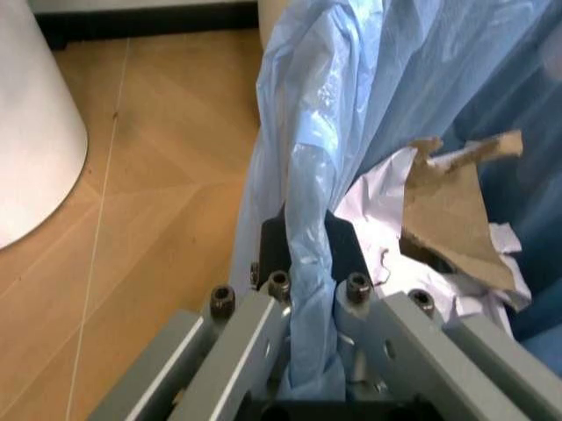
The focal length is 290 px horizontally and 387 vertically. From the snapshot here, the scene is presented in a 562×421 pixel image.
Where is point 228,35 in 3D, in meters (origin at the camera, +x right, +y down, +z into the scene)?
(-0.154, -0.409, 0.875)

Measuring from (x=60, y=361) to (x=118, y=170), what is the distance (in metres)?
0.299

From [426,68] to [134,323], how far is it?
49.3 centimetres

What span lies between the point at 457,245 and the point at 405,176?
0.167 feet

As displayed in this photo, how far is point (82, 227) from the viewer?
0.545m

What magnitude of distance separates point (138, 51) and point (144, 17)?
0.254 ft

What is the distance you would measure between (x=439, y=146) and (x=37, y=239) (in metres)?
0.653

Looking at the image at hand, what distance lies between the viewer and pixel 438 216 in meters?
0.203

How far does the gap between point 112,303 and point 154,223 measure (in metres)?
0.133

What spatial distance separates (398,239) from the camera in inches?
7.95

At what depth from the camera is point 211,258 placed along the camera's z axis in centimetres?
53.9

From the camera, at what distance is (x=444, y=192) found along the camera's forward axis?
20.3cm

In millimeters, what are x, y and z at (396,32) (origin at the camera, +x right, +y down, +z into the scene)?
(60, -68, 143)

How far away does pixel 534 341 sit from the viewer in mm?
172

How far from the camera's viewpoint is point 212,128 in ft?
2.268

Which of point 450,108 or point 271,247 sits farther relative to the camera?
point 450,108

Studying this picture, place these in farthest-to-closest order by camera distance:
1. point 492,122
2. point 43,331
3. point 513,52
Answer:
point 43,331, point 492,122, point 513,52

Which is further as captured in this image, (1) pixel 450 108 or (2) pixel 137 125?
(2) pixel 137 125

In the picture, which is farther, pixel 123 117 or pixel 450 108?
pixel 123 117

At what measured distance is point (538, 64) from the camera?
0.160 m

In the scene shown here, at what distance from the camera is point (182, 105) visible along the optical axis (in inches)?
28.37

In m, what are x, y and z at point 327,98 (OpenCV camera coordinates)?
(0.016, -0.028, 0.092)

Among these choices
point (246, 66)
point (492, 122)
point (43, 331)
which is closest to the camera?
point (492, 122)
